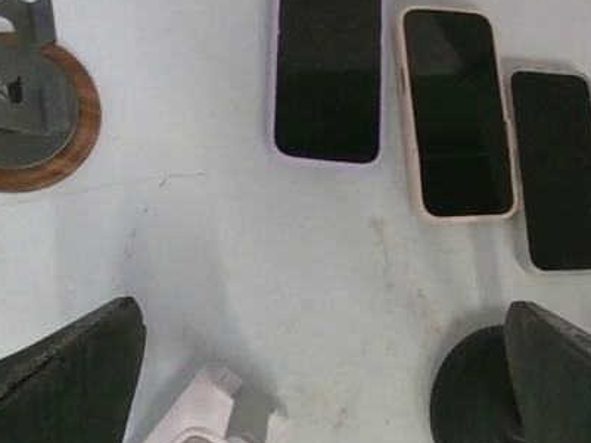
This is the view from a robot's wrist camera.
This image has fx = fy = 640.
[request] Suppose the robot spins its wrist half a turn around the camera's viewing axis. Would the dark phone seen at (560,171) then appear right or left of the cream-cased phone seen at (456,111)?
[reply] left
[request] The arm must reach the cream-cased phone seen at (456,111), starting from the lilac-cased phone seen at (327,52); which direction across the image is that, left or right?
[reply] right
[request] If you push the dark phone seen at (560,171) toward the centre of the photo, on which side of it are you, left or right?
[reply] right
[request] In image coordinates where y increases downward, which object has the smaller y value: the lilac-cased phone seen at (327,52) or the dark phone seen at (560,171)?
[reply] the lilac-cased phone
